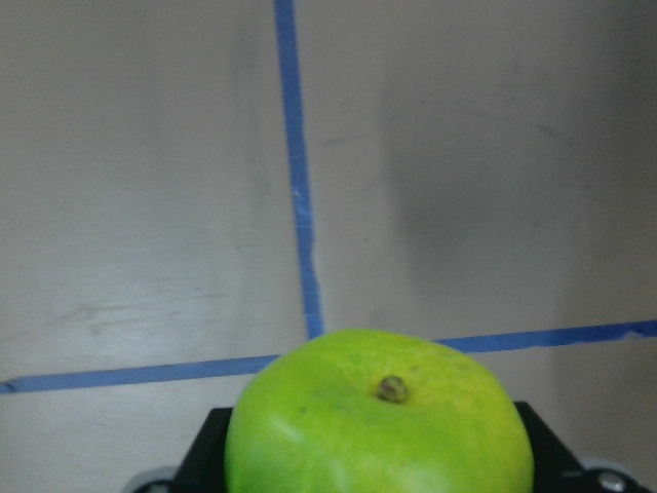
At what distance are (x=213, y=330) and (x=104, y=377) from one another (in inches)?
2.77

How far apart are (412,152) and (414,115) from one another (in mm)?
19

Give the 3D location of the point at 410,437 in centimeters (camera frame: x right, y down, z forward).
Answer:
(2.0, 5.2, 12.8)

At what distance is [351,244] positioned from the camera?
257 millimetres

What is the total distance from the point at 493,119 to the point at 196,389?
22.1cm

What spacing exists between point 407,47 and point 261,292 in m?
0.149

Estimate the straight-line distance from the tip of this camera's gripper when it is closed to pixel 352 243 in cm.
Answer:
11.4

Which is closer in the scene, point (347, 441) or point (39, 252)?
point (347, 441)

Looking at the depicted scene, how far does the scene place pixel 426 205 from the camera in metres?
0.253

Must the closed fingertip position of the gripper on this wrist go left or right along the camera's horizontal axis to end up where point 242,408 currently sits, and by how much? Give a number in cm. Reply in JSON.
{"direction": "left", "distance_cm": 3.8}

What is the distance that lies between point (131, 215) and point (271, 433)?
6.66 inches

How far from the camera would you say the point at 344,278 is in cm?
26.1

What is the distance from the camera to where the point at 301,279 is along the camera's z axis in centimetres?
26.1

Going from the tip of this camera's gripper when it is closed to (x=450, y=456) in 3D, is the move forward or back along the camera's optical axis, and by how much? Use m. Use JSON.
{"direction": "back", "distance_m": 0.033}

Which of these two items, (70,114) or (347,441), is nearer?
(347,441)

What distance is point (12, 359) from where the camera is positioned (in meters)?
0.271

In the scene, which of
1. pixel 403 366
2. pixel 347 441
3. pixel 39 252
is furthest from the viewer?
pixel 39 252

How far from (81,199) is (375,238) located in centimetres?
15.8

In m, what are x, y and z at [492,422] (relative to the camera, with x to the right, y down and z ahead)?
(0.046, 0.052, 0.138)

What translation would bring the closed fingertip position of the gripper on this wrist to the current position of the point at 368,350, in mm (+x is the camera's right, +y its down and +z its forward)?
(1, -24, 2)

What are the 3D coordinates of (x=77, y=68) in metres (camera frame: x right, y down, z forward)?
(-0.131, -0.089, 0.240)

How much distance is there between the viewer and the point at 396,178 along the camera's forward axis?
25.0 cm

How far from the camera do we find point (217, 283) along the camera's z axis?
10.29 inches

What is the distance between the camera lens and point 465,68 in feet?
0.785

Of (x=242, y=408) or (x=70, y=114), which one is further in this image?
(x=70, y=114)

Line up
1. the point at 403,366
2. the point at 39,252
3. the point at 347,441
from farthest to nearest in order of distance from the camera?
the point at 39,252 > the point at 403,366 > the point at 347,441

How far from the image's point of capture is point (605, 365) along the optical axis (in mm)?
269
